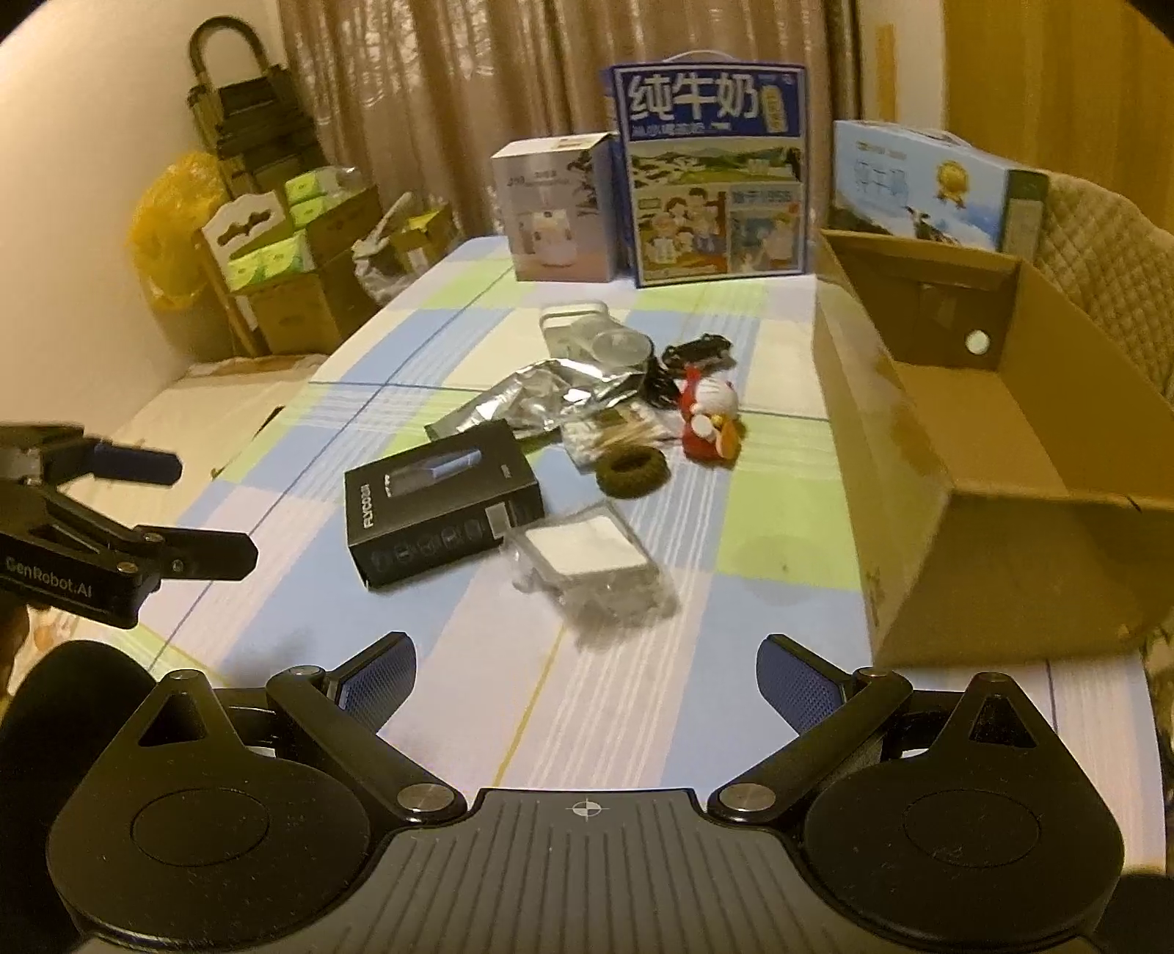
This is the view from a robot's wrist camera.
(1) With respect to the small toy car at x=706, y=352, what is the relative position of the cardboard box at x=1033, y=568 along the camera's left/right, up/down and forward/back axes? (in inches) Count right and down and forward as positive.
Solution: 3.6, 6.5, -11.3
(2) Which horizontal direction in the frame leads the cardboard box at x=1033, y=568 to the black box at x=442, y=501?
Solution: left
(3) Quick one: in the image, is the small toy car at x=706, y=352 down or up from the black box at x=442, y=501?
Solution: up
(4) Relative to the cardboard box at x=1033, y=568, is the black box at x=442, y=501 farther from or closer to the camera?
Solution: farther
